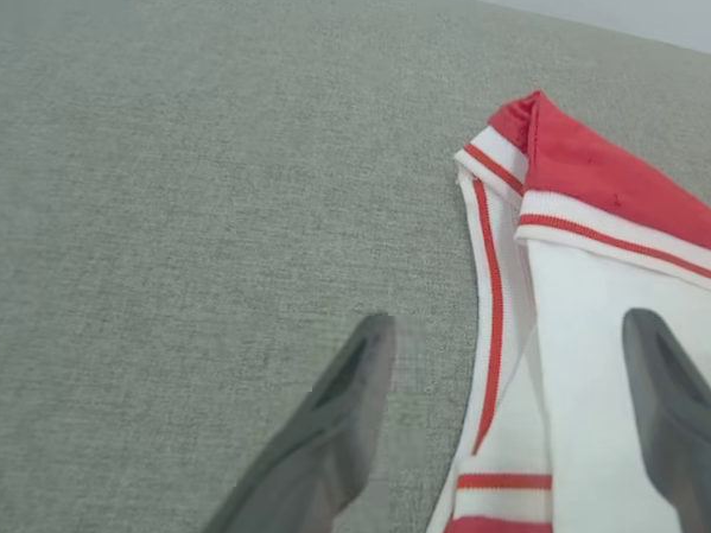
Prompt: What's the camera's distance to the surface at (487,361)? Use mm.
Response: roughly 172 mm

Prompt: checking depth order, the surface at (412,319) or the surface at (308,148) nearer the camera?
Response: the surface at (412,319)

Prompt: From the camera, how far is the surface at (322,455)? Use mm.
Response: roughly 80 mm

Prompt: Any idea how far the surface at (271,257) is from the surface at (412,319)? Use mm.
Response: roughly 50 mm

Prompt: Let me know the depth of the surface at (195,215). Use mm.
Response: roughly 209 mm

